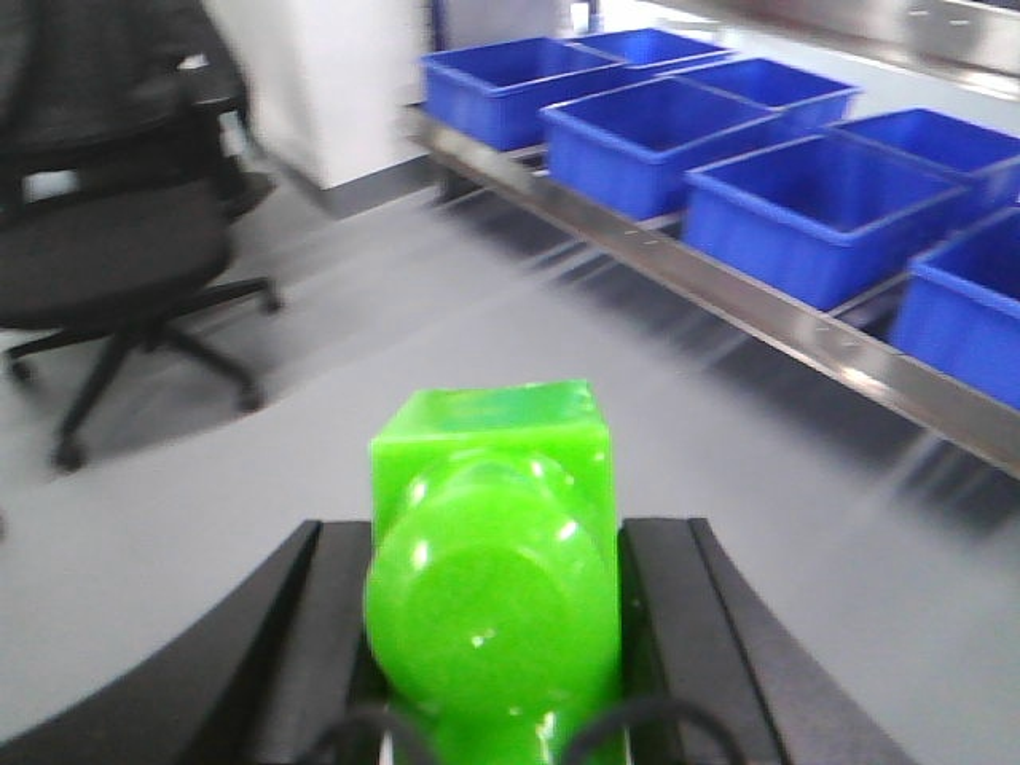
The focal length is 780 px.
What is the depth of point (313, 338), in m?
1.962
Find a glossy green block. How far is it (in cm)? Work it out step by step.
Location: (496, 462)
Edge pixels: (367, 572), (619, 572)
Apparent size = 619 - 367 = 252 px
Actual size ≈ 3.0 cm
Depth = focal length × actual size / apparent size = 780 × 3.0 / 252 = 9.3 cm
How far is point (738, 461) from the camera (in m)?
1.586
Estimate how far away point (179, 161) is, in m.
1.828
